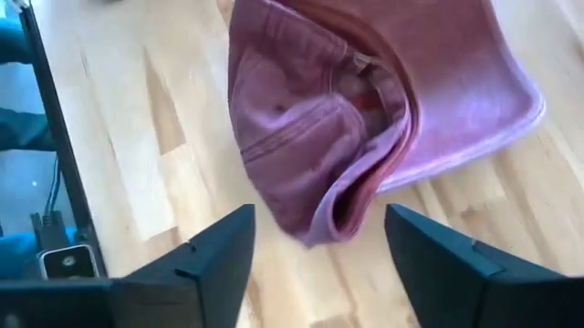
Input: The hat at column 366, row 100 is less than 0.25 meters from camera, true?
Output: Yes
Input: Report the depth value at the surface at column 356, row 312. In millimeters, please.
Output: Roughly 232 millimeters
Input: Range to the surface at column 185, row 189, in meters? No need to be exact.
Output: Roughly 0.28 meters
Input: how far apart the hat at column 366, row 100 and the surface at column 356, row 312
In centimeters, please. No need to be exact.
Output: Roughly 16 centimeters
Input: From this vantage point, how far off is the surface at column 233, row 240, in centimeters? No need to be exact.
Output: Roughly 8 centimeters
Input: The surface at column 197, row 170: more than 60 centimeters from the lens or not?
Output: No
